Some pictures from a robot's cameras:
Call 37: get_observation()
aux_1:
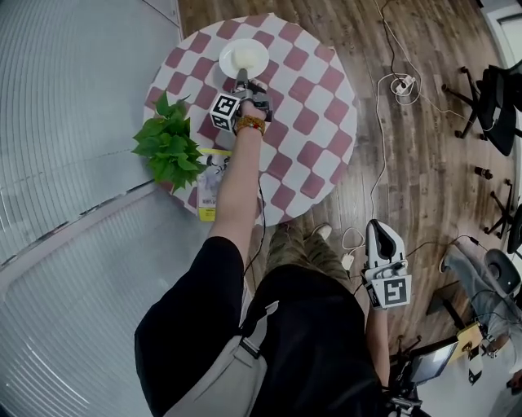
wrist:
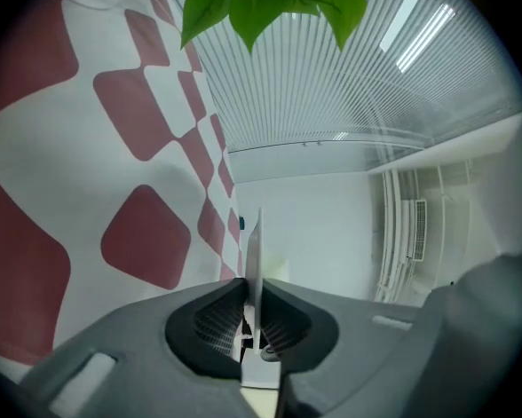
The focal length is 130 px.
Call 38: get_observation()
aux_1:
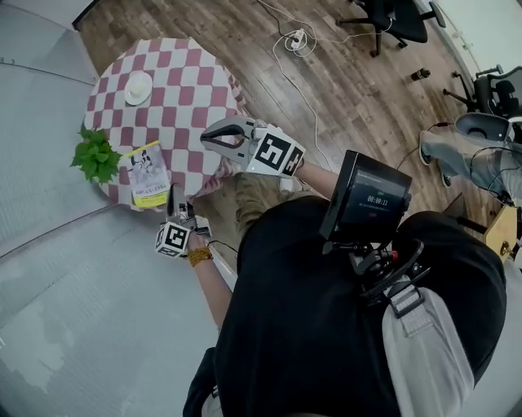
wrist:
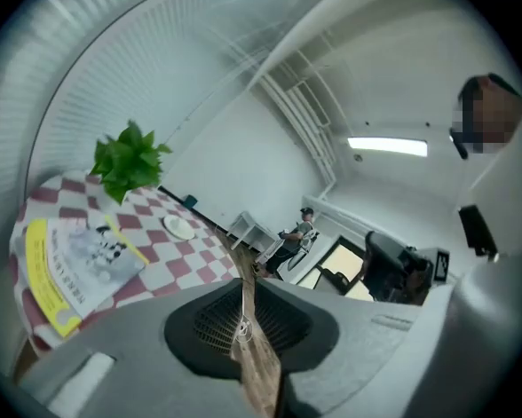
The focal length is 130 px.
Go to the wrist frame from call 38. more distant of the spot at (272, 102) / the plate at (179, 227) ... The spot at (272, 102)
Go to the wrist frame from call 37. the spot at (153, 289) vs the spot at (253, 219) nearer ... The spot at (153, 289)
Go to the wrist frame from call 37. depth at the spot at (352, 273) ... 2.19 meters
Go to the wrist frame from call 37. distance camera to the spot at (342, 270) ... 2.20 meters
